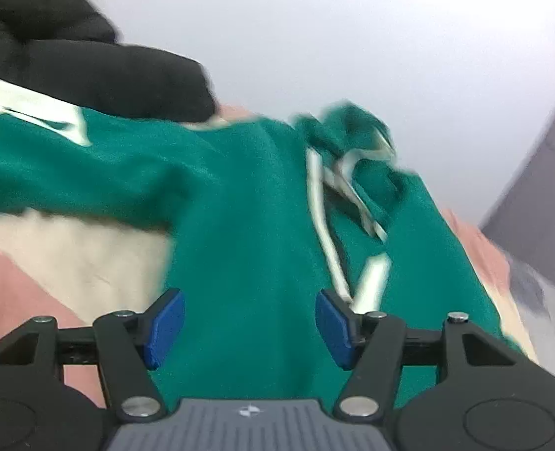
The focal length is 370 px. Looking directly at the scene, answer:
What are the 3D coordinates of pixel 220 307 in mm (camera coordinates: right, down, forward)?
(-40, 58, 256)

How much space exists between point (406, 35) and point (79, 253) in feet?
5.348

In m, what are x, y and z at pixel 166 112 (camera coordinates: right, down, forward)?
(-0.168, -0.173, 0.533)

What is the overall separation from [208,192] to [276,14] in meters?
1.415

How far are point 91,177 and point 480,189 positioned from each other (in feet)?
6.392

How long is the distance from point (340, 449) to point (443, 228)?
0.532 meters

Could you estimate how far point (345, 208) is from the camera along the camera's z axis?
0.535 meters

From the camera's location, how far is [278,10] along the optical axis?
1.427m

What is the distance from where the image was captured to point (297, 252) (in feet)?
1.201

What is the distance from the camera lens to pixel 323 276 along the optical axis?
37.9cm

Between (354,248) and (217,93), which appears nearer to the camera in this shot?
(354,248)

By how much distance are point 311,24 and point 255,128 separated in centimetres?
121.7

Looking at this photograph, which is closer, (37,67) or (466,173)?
(37,67)

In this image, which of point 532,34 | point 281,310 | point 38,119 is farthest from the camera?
point 532,34

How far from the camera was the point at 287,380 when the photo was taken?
0.805ft

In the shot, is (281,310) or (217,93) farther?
(217,93)

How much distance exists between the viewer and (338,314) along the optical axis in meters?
0.118

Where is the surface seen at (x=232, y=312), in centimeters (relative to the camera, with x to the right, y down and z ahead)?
(-3.1, 6.2, 25.6)

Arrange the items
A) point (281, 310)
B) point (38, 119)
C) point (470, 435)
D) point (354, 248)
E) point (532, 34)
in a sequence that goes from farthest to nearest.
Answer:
1. point (532, 34)
2. point (354, 248)
3. point (38, 119)
4. point (281, 310)
5. point (470, 435)

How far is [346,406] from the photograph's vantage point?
6.3 centimetres

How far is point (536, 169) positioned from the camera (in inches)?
61.85

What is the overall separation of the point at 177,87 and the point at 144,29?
1.263 metres

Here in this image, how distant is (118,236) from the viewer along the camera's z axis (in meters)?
0.328
